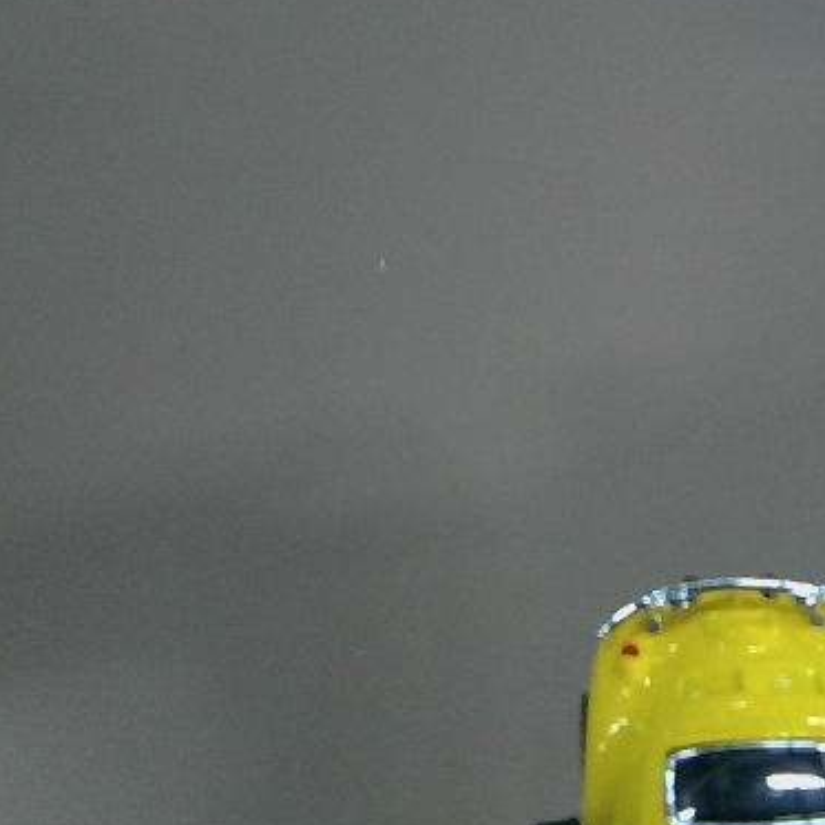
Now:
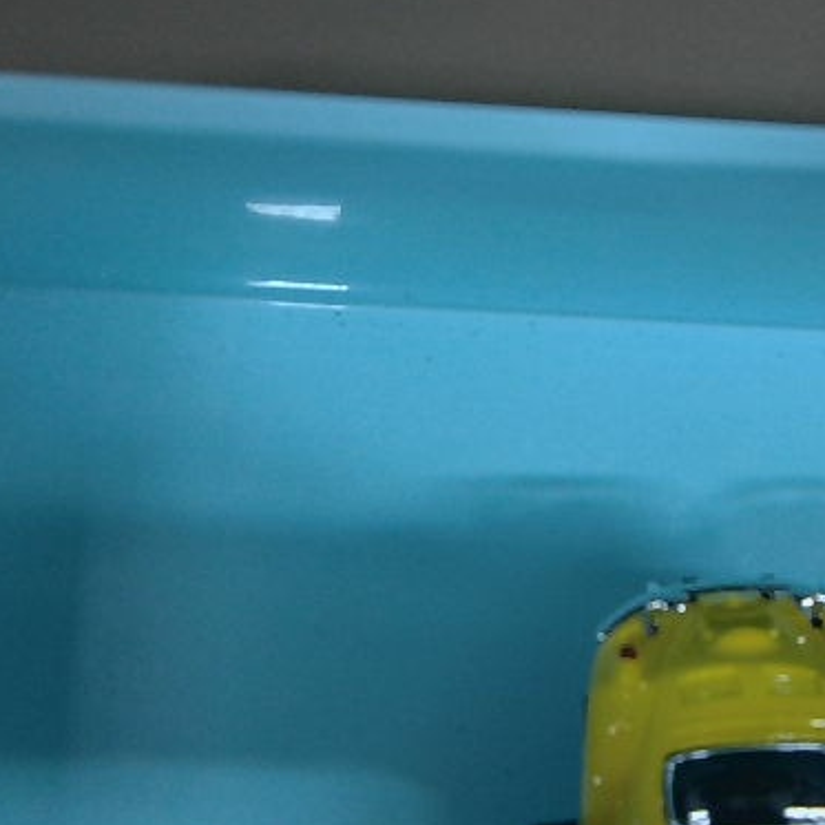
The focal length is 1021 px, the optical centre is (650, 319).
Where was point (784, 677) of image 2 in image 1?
moved
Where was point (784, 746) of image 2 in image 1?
moved
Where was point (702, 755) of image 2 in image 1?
moved
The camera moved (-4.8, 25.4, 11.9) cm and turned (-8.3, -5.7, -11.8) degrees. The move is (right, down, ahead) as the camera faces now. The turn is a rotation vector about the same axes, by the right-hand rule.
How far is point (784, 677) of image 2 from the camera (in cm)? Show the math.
Match in image 1: it moved, so can't triangulate
Depth ≈ 12.9 cm
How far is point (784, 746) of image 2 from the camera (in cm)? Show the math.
Match in image 1: it moved, so can't triangulate
Depth ≈ 12.3 cm
